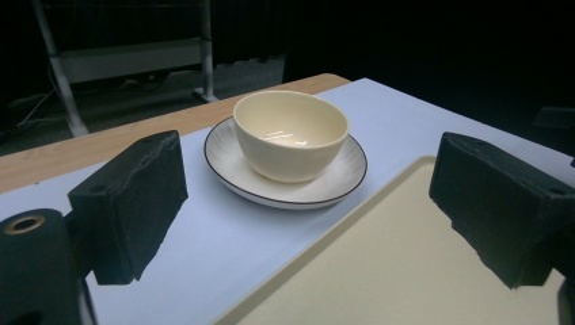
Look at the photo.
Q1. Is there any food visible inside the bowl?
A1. No, it is empty.

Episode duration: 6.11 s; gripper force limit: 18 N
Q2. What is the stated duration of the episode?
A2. 6.11 s

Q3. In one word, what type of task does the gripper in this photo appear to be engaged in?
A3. Tidying

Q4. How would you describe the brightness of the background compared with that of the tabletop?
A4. The background is very dark, whereas the tabletop is well lit.

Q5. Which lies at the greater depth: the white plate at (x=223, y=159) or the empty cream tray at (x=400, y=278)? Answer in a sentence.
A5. Of the white plate at (x=223, y=159) and the empty cream tray at (x=400, y=278), the more remote from the camera is the white plate.

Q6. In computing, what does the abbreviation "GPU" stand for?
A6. Graphics processing unit

